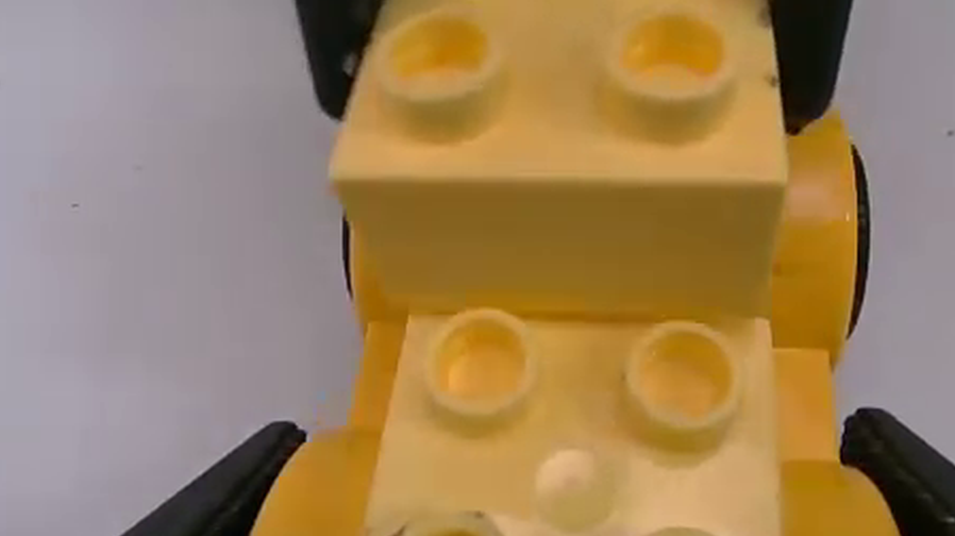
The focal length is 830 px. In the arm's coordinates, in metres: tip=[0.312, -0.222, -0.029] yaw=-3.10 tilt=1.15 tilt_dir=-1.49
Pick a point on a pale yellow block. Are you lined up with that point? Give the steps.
Pale yellow block: pixel (564, 247)
Where the gripper would land if it went straight down: (573, 462)
Error right in the picture: about 0.002 m
Error up in the picture: about 0.005 m
Picture right, in the arm's axes = (cos(yaw), sin(yaw)) = (cos(-3.10), sin(-3.10)) = (-0.999, -0.042)
Picture up, in the arm's axes = (-sin(yaw), cos(yaw)) = (0.042, -0.999)
Move = error right * picture right + error up * picture up = 0.002 * (-0.999, -0.042) + 0.005 * (0.042, -0.999) = (-0.002, -0.005) m
New position = tip + move = (0.312, -0.222) + (-0.002, -0.005) = (0.310, -0.227) m
Length of the move = sqrt((-0.002)^2 + (-0.005)^2) = 0.005 m
Lined up (within 0.02 m)? 0.005 < 0.02, so yes
